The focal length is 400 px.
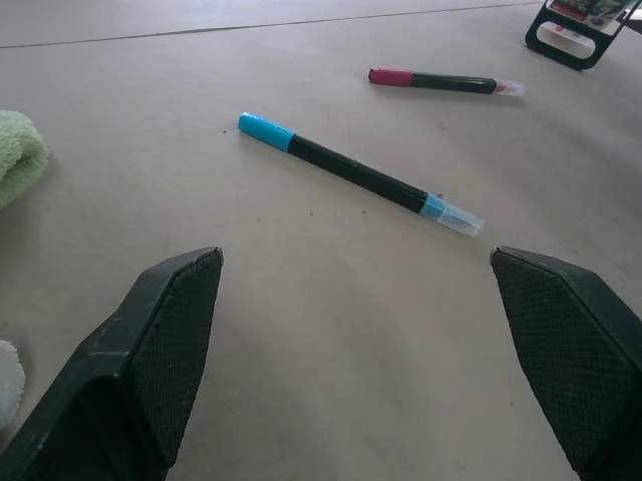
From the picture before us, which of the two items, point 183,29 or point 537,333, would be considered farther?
point 183,29

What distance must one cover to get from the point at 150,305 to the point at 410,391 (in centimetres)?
11.1

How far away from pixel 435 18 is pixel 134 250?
1.330 ft

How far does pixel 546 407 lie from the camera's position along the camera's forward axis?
7.6 centimetres

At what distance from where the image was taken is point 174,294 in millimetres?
70

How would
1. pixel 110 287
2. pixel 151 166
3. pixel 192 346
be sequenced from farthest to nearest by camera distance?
pixel 151 166, pixel 110 287, pixel 192 346

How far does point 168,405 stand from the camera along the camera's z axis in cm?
6.6

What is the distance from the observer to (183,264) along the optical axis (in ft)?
0.260

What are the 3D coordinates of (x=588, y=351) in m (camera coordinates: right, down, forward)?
(0.044, 0.018, 0.064)

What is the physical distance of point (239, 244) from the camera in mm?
175

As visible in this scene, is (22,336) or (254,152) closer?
(22,336)

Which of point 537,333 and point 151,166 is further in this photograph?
point 151,166

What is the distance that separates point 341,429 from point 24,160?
0.535ft

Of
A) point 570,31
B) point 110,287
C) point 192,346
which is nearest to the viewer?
point 192,346

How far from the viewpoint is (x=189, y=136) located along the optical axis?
0.698 feet

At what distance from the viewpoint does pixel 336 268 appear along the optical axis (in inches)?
6.98

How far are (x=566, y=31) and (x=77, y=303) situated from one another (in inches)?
19.08

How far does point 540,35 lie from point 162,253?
17.44 inches

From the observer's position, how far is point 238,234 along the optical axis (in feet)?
0.582

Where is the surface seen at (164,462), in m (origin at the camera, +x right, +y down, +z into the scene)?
(-0.026, 0.037, 0.065)

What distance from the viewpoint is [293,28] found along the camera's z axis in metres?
0.324

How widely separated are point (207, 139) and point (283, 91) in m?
0.073

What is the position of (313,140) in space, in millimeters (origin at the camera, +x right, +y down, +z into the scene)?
(-4, -60, 233)
